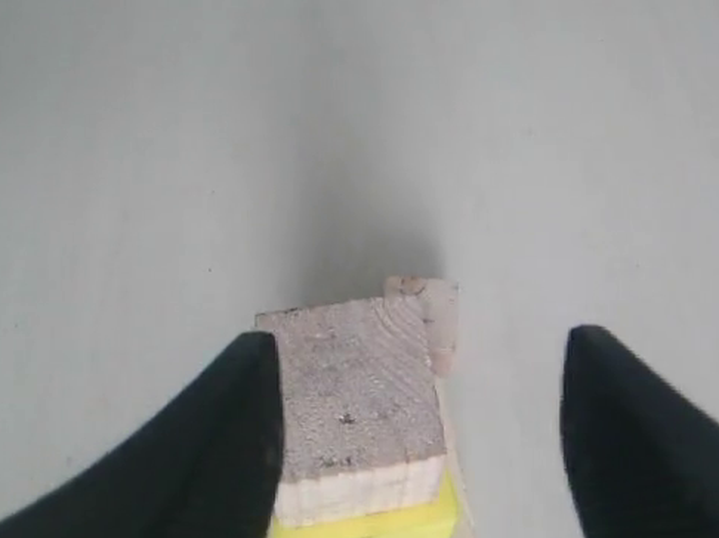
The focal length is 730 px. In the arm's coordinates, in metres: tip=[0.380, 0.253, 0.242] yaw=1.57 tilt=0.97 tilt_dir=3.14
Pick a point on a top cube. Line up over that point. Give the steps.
Top cube: pixel (354, 408)
Where the gripper would land: (407, 530)
Gap right in the image ≈ -0.016 m
Gap up in the image ≈ 0.022 m
Image right, in the arm's axes = (cos(yaw), sin(yaw)) = (cos(1.57), sin(1.57)) = (0.001, 1.000)
Image up, in the arm's axes = (-sin(yaw), cos(yaw)) = (-1.000, 0.001)
Move = gap right × image right + gap up × image up = -0.016 × (0.001, 1.000) + 0.022 × (-1.000, 0.001) = (-0.022, -0.016) m
Goal = tip + move = (0.380, 0.253) + (-0.022, -0.016) = (0.358, 0.237) m
Distance to move = √((-0.022)² + (-0.016)²) = 0.027 m
Already lined up (within 0.02 m)? 0.027 ≥ 0.02, so no
